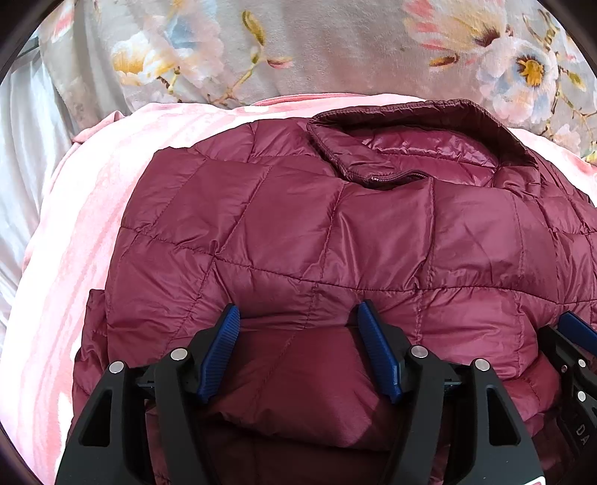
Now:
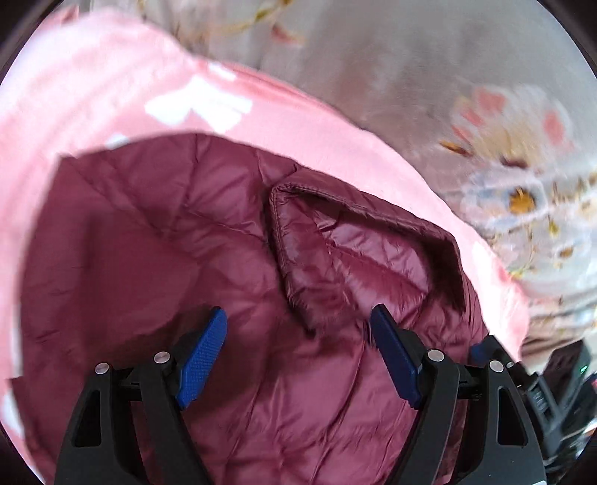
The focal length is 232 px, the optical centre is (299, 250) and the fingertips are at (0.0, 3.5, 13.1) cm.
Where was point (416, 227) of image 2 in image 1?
[429, 105]
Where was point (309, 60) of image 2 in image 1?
[305, 68]
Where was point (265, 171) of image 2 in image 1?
[302, 125]
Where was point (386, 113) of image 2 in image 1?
[379, 71]
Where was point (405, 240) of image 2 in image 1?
[441, 130]
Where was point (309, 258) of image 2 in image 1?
[353, 150]
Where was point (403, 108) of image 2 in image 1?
[384, 59]
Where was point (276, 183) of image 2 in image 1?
[308, 122]
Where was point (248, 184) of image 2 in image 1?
[292, 131]
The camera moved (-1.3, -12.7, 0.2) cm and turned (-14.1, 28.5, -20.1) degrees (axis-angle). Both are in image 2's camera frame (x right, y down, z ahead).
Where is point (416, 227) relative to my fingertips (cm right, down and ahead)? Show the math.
Same point in image 1: (429, 105)
Lens distortion: too large to triangulate
Depth by eye ~ 18.4 cm
Right of the camera ~ 10.2 cm
Down from the camera ~ -2.0 cm
Offset = (right, down, depth) - fingertips = (10.2, -2.0, 18.4) - (0.0, 3.5, 13.1) = (10.2, -5.5, 5.3) cm
Between the fingers? no
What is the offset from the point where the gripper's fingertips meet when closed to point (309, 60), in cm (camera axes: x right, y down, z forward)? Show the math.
Same point in image 1: (305, 68)
Lens distortion: too large to triangulate
Depth by eye ~ 20.0 cm
Right of the camera ~ 1.2 cm
Down from the camera ~ -21.9 cm
Offset = (right, down, depth) - fingertips = (1.2, -21.9, 20.0) - (0.0, 3.5, 13.1) = (1.2, -25.4, 6.9) cm
Between the fingers? no
